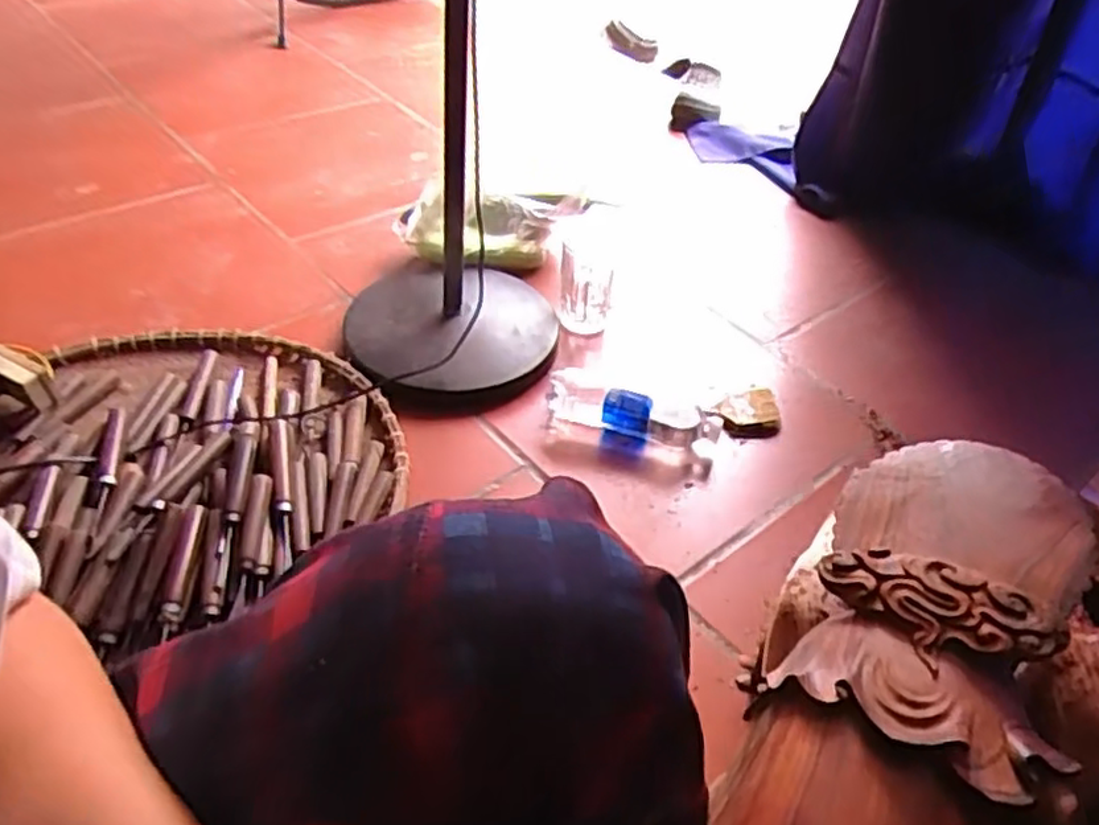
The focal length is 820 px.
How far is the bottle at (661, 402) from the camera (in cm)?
96.9
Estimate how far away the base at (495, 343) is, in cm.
106.1
